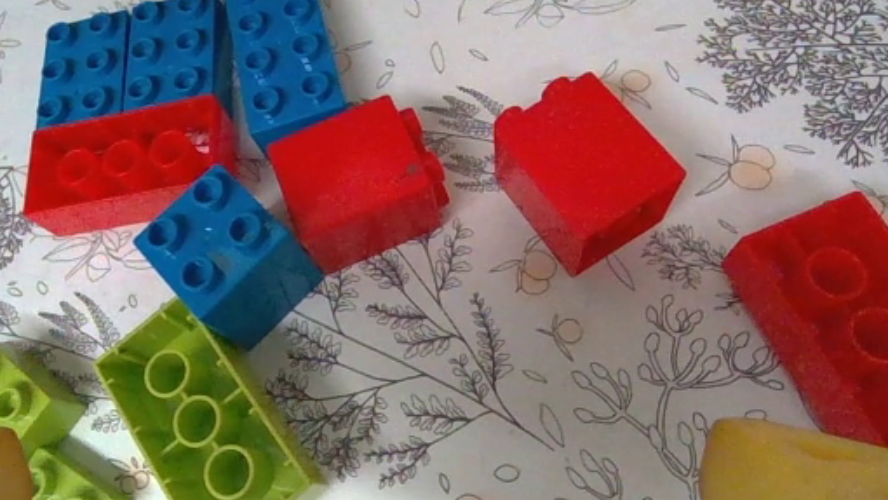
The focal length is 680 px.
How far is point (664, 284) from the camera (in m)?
0.187
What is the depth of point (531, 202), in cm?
18.6
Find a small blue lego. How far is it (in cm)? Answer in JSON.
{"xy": [225, 255], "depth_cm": 17.5}
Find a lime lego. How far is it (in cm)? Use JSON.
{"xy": [209, 431], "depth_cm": 18.3}
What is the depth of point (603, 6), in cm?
22.7
